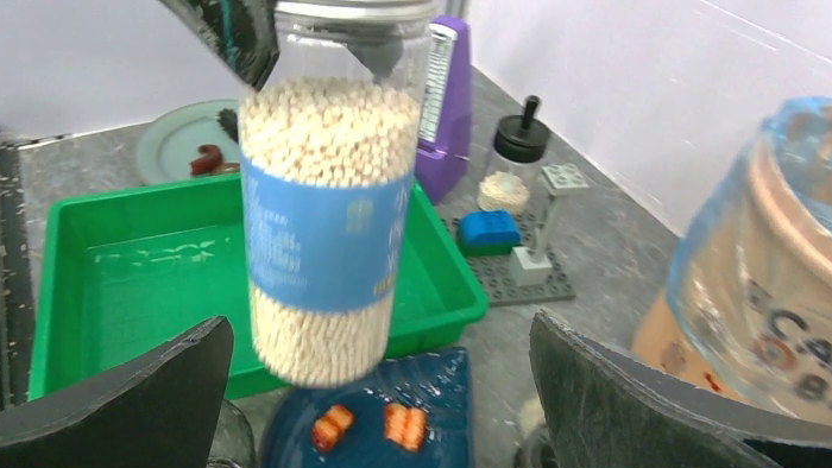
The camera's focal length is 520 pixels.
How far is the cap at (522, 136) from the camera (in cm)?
59.0
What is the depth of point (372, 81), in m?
0.14
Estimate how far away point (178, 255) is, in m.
0.55
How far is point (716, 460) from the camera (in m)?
0.07
